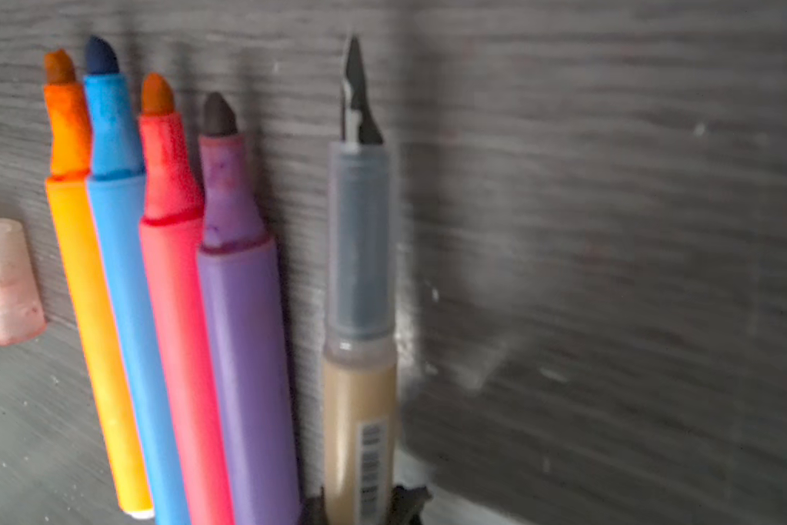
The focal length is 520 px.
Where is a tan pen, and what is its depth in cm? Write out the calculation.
Position in the image: (360, 354)
Edge pixels: (323, 359), (396, 359)
Apparent size = 396 - 323 = 73 px
True size ≈ 1.1 cm
Depth = focal length * true size / apparent size = 520 * 1.1 / 73 = 7.8 cm
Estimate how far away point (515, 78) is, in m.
0.069
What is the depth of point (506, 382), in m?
0.085
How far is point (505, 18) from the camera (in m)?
0.067
